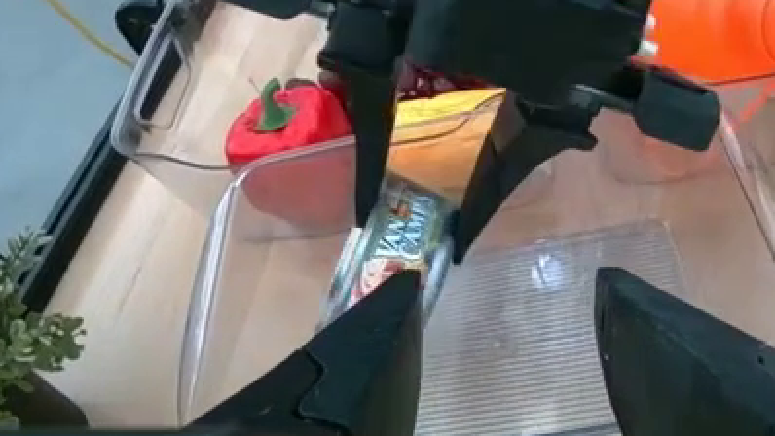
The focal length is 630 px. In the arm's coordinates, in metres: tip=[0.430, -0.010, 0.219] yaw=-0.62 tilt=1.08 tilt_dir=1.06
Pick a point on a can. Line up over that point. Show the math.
Can: pixel (392, 244)
Spot straight below the gripper: below the picture
Gap right in the picture ≈ -0.055 m
Gap up in the picture ≈ 0.089 m
Picture right, in the arm's axes = (cos(yaw), sin(yaw)) = (cos(-0.62), sin(-0.62)) = (0.814, -0.581)
Picture up, in the arm's axes = (-sin(yaw), cos(yaw)) = (0.581, 0.814)
Move = gap right × picture right + gap up × picture up = -0.055 × (0.814, -0.581) + 0.089 × (0.581, 0.814) = (0.007, 0.104) m
New position = tip + move = (0.430, -0.010) + (0.007, 0.104) = (0.437, 0.094) m
Distance to move = √(0.007² + 0.104²) = 0.104 m
Lined up to begin with (within 0.02 m)? 0.104 ≥ 0.02, so no
